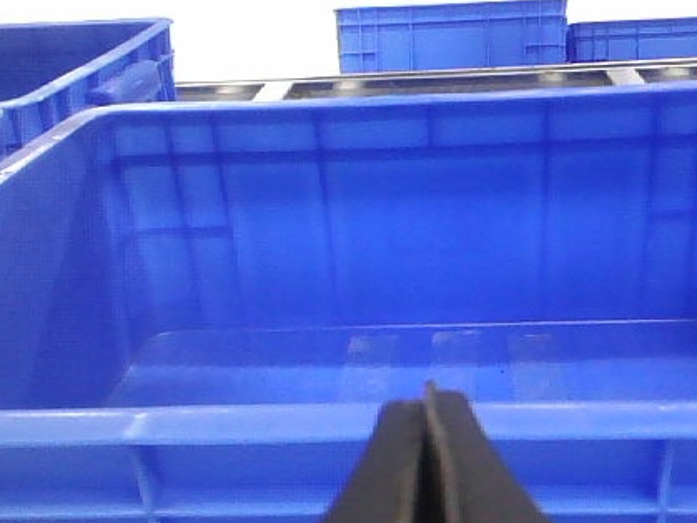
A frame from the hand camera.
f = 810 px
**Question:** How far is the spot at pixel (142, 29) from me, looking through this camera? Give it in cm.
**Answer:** Around 80.8cm.

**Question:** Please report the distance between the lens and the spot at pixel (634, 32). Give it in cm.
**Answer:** It's 161.7cm away.

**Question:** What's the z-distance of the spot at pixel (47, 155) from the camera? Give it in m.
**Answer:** Maybe 0.451m.

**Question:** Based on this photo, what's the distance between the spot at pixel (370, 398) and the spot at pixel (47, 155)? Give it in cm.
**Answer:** Close to 22.2cm.

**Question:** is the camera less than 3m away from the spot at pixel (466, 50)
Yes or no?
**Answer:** yes

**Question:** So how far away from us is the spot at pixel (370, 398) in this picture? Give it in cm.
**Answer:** It's 47.9cm away.

